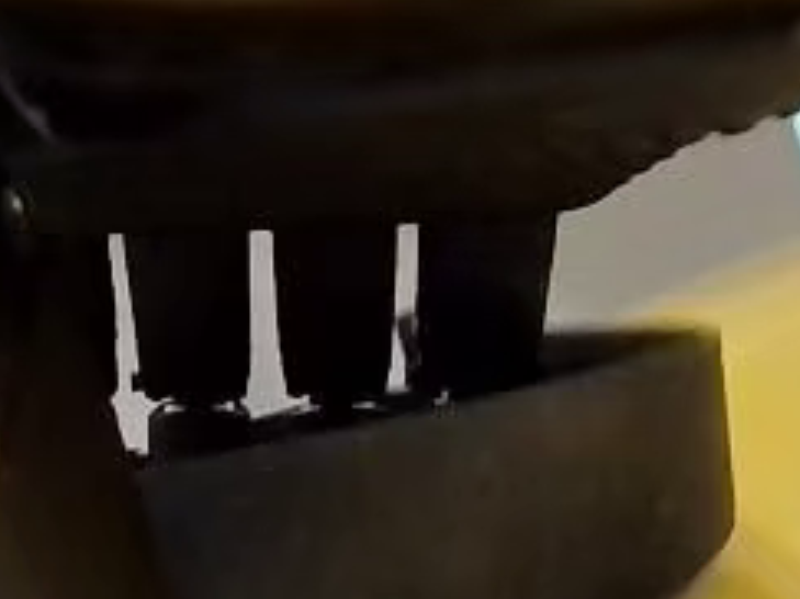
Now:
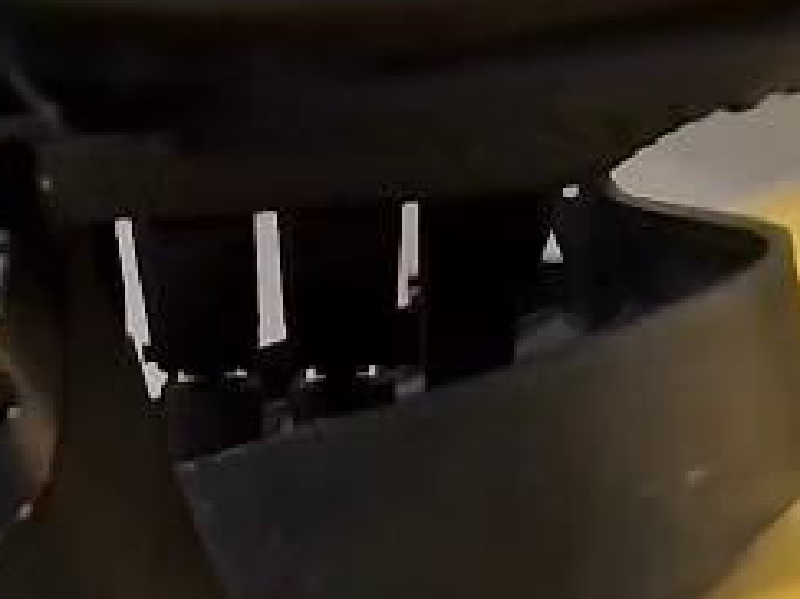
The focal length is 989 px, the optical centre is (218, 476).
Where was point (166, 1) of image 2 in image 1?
on the gripper
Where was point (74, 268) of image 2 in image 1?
on the gripper
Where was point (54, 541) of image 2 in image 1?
on the gripper
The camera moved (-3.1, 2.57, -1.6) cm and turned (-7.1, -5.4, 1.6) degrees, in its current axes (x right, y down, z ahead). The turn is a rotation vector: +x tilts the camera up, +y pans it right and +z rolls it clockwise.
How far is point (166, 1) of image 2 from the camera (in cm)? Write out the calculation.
In image 1: it moves with the camera, so can't triangulate
Estimated depth ≈ 4.8 cm
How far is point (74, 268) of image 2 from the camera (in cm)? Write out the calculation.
In image 1: it moves with the camera, so can't triangulate
Estimated depth ≈ 5.8 cm
